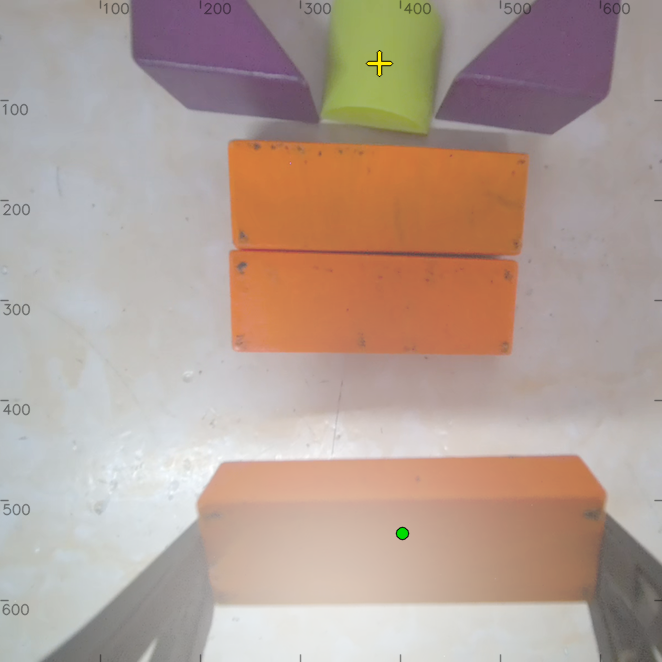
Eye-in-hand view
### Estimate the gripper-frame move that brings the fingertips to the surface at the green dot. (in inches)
right 0.1, up 0.5, back 0.3

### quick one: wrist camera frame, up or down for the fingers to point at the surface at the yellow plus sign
up

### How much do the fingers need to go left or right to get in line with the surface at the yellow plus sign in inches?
left 0.1

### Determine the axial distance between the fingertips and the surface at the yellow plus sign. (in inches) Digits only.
2.6

